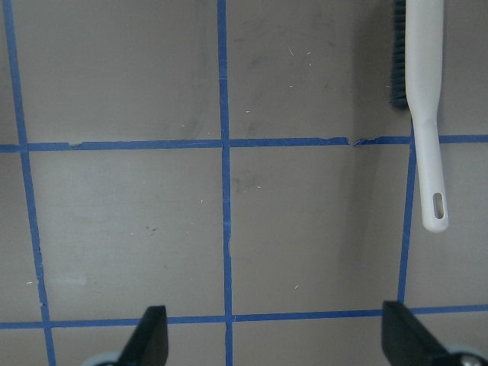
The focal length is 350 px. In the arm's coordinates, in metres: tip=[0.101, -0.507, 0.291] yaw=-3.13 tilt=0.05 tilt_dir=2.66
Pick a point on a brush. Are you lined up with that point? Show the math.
Brush: pixel (417, 18)
Going straight down, the gripper lands at: (246, 200)
Error right in the image ≈ 0.177 m
Error up in the image ≈ 0.196 m
Image right, in the arm's axes = (cos(yaw), sin(yaw)) = (cos(-3.13), sin(-3.13)) = (-1.000, -0.012)
Image up, in the arm's axes = (-sin(yaw), cos(yaw)) = (0.012, -1.000)
Move = error right × image right + error up × image up = 0.177 × (-1.000, -0.012) + 0.196 × (0.012, -1.000) = (-0.175, -0.198) m
Goal = tip + move = (0.101, -0.507) + (-0.175, -0.198) = (-0.074, -0.705) m
Length of the move = √((-0.175)² + (-0.198)²) = 0.264 m
Lined up (within 0.02 m)? 0.264 ≥ 0.02, so no
